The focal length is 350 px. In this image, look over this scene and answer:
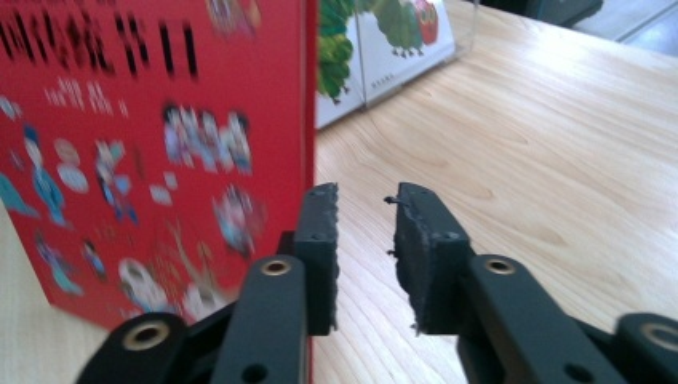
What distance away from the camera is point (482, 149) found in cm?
26.9

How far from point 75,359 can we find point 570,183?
1.078 ft

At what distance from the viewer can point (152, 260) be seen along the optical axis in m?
0.164

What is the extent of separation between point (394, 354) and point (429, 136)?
0.175 metres

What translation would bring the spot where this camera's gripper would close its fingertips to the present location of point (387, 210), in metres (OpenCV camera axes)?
(0.025, 0.006, 0.129)

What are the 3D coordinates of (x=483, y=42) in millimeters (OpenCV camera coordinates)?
(160, -164, 380)

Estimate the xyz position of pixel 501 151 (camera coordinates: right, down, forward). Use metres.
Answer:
(0.125, -0.031, 0.265)

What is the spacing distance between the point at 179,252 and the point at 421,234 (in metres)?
0.119

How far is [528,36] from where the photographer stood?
37.6 centimetres

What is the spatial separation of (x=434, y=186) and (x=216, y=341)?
0.209 metres

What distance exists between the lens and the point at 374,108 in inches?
12.75

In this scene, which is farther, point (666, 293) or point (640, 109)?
point (640, 109)

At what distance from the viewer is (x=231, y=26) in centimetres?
10.7

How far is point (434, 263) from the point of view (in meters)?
0.074

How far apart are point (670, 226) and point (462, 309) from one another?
0.214 metres

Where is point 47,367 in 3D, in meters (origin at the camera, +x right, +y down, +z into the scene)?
(-0.167, 0.101, 0.198)

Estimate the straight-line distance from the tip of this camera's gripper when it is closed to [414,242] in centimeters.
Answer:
3.1

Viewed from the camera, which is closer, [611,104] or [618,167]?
[618,167]

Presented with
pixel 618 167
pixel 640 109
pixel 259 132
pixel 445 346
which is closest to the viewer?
pixel 259 132

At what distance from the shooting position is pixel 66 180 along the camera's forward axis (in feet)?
0.531

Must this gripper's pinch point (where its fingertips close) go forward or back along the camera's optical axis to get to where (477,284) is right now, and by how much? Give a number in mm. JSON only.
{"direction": "back", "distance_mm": 46}

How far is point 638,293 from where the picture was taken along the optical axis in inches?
7.15

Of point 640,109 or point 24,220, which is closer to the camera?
point 24,220

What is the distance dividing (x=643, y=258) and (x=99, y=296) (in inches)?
12.02

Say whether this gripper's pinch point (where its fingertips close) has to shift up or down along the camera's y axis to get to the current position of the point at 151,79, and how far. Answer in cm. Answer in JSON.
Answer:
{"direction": "up", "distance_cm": 4.7}

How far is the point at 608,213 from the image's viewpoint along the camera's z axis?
0.216 metres

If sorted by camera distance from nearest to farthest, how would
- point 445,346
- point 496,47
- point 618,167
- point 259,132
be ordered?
1. point 259,132
2. point 445,346
3. point 618,167
4. point 496,47
